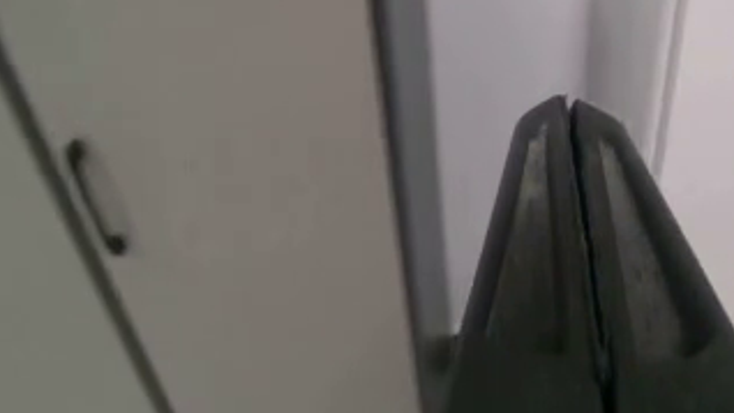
**Tell me the distance from the camera to the spot at pixel (485,74). Don't use digits.**
Eighty-one centimetres.

**between the spot at pixel (465,121) and the spot at pixel (49,107) which is further from camera**
The spot at pixel (465,121).

**depth of the spot at pixel (271,111)
Don't use digits.**
Fifty-four centimetres.

